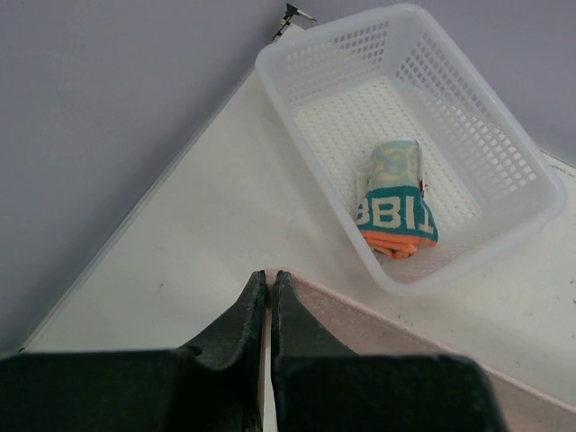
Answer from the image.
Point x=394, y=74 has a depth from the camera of 552 mm.
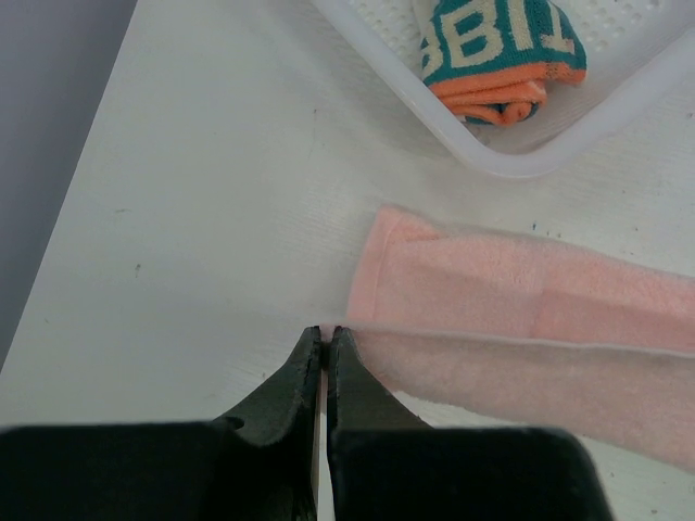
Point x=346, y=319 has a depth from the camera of 294 mm.
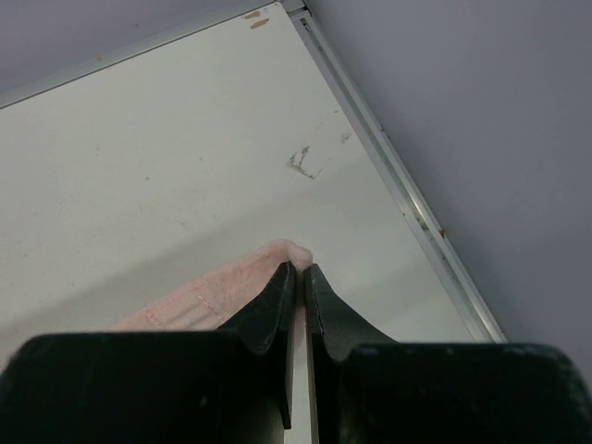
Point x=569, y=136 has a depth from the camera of 281 mm.
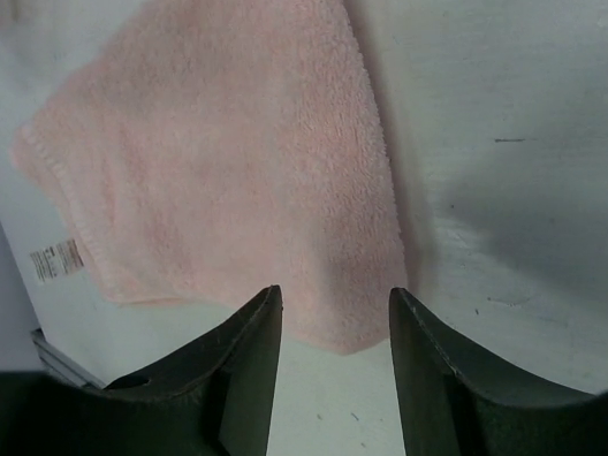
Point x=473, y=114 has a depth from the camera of 146 mm.
